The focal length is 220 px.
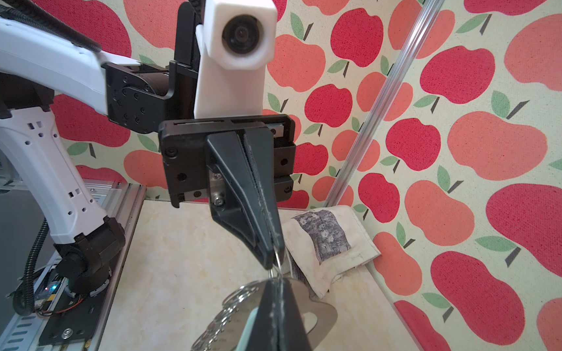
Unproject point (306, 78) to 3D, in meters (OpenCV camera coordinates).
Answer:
(0.078, -0.279, 0.667)

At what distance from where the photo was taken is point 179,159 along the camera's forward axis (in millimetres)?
134

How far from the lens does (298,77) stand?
2.161 ft

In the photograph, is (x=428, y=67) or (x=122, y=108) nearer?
(x=122, y=108)

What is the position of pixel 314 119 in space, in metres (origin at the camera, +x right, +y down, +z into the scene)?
(0.115, -0.180, 0.756)

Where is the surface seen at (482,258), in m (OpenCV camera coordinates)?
(0.459, 0.177, 0.521)

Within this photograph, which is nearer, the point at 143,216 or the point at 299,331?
the point at 299,331

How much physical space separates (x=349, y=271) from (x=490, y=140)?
0.49 m

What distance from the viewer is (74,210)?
33.2 cm

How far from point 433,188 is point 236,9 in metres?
0.70

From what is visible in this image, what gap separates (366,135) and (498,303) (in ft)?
1.76

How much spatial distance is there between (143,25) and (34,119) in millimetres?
331

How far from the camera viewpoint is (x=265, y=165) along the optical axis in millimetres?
129

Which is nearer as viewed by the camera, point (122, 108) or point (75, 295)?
point (122, 108)

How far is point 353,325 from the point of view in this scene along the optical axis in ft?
1.89

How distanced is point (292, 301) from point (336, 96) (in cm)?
73.2

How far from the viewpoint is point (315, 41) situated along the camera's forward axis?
0.61m

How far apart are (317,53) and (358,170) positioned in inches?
17.57

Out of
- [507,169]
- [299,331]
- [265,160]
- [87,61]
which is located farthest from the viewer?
[507,169]

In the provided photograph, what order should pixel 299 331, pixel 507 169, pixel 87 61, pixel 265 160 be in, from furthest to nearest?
pixel 507 169 → pixel 87 61 → pixel 265 160 → pixel 299 331

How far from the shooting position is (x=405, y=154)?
0.71 m

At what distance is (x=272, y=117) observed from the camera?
179mm

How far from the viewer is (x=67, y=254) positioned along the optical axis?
342 mm
